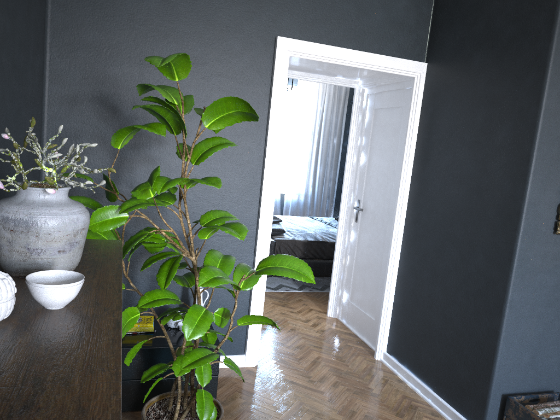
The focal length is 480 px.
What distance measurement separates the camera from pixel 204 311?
207cm

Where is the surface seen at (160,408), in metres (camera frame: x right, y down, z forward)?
(-0.57, 0.91, 2.32)

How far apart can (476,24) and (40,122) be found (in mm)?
2686

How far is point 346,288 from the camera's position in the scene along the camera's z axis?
4.57 meters

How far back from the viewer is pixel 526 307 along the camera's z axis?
8.90ft

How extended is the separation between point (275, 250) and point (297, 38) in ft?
8.81

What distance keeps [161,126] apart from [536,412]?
237 cm

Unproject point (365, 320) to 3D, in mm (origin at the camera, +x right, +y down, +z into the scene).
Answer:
(736, 887, 4200)

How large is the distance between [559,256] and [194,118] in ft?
7.58

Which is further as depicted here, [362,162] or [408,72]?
[362,162]

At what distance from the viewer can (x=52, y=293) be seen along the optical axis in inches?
40.0

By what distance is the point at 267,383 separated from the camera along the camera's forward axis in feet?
10.7

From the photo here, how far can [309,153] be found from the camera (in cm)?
822

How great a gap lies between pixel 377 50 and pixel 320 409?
7.97 feet

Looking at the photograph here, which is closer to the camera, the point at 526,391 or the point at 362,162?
the point at 526,391

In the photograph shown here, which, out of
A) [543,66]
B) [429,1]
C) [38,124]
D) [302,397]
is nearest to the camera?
[543,66]

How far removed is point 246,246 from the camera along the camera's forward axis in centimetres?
335

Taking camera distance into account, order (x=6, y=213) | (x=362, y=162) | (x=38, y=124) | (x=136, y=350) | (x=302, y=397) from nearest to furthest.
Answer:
(x=6, y=213), (x=136, y=350), (x=38, y=124), (x=302, y=397), (x=362, y=162)

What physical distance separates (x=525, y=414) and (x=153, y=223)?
219 centimetres

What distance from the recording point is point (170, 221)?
3162 millimetres

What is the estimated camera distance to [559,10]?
96.3 inches

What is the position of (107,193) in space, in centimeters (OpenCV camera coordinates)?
(-78, -11, 221)

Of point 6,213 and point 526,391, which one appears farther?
point 526,391
